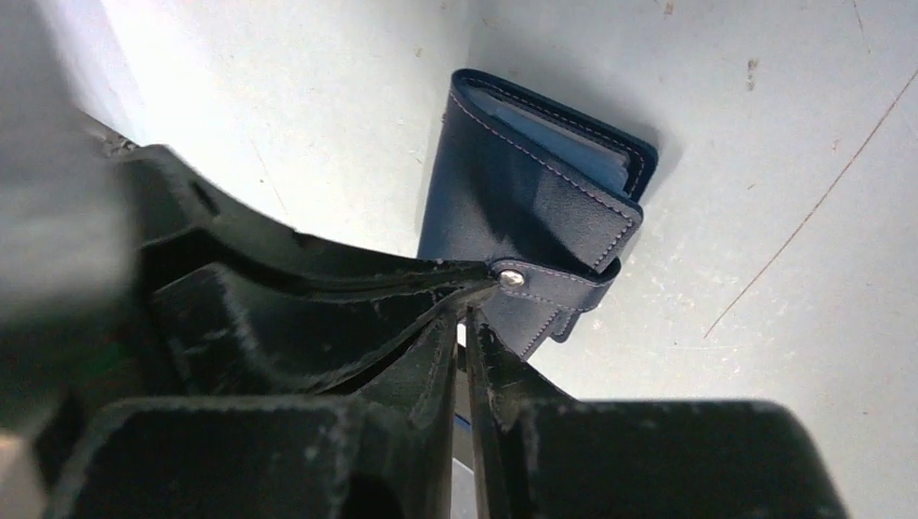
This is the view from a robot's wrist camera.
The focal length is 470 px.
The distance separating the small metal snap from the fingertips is 3.0 centimeters.
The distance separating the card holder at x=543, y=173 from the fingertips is 5.2 centimeters.
